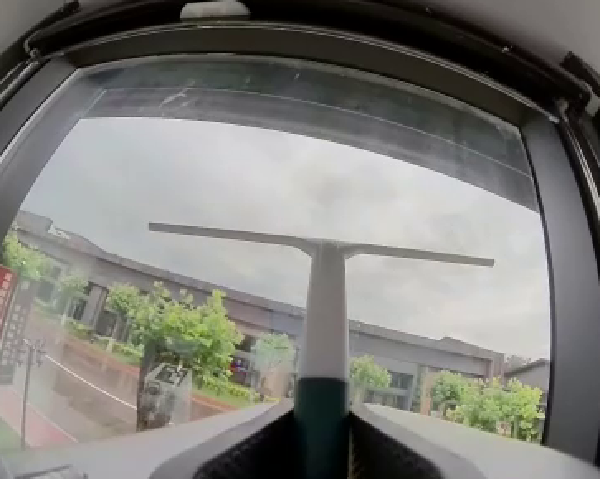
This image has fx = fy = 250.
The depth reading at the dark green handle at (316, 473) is 0.064 metres.
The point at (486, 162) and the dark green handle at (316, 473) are 0.325 metres apart.
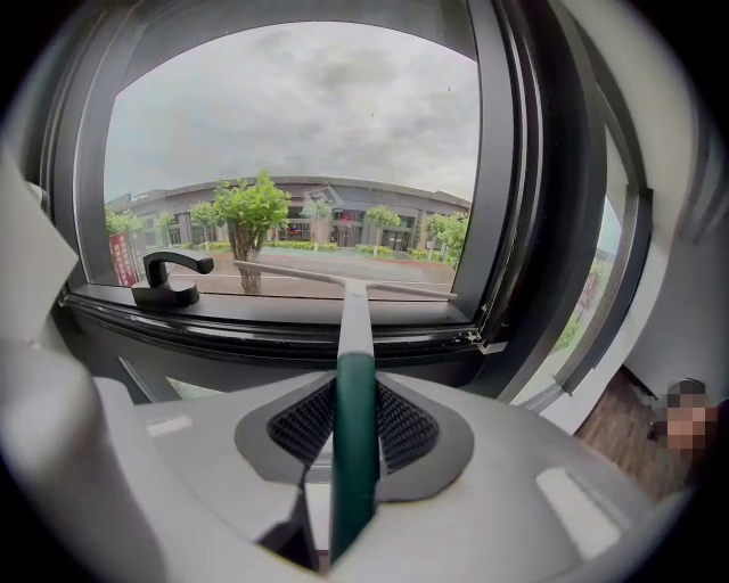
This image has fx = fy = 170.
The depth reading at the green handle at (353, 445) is 0.072 metres.
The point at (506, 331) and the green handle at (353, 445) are 0.183 metres apart.
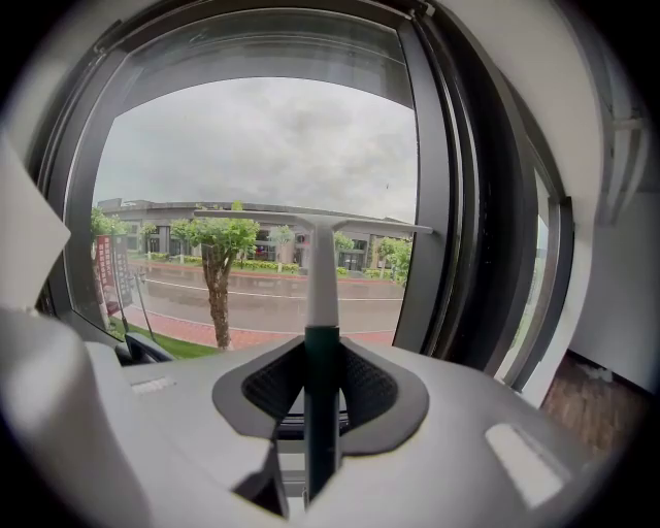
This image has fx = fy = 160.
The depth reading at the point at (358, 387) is 0.072 metres.
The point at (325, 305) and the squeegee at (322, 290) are 0.011 metres apart.
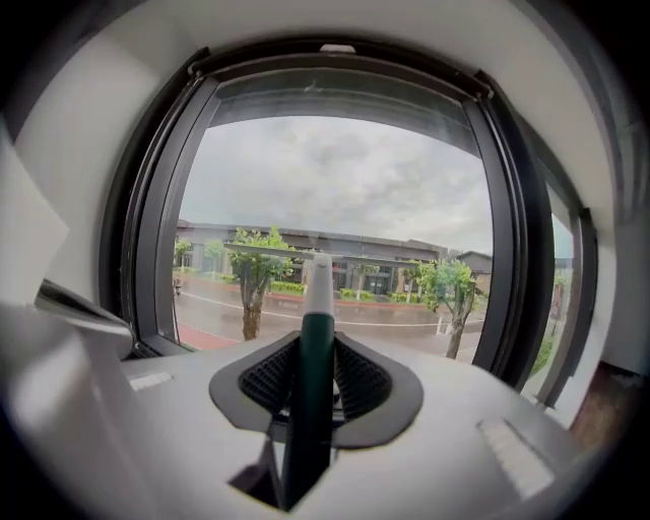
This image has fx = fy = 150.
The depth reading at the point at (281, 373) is 0.075 metres.
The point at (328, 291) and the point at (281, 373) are 0.063 metres apart.
